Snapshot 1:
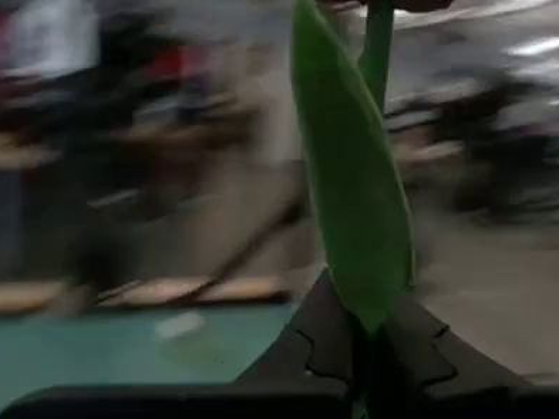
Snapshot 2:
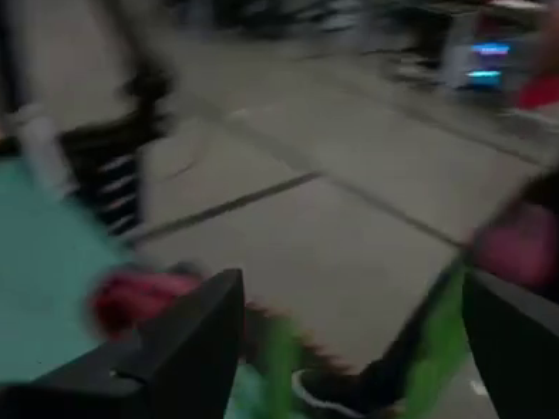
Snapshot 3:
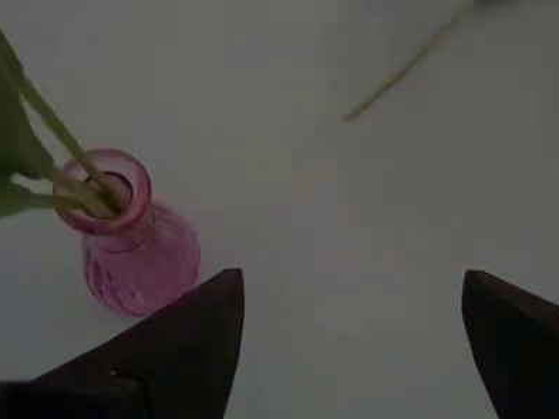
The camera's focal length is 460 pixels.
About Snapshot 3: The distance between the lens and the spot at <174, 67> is 35.9 cm.
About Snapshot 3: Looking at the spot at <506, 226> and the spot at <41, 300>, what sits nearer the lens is the spot at <41, 300>.
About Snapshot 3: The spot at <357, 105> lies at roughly 37.0 cm from the camera.
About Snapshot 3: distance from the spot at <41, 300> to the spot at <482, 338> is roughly 28.1 cm
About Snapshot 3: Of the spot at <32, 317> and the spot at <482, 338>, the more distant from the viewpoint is the spot at <32, 317>.
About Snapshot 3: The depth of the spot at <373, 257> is 33.3 cm.
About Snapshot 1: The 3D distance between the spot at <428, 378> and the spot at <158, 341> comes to 75.3 cm.
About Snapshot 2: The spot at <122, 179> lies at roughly 92.2 cm from the camera.
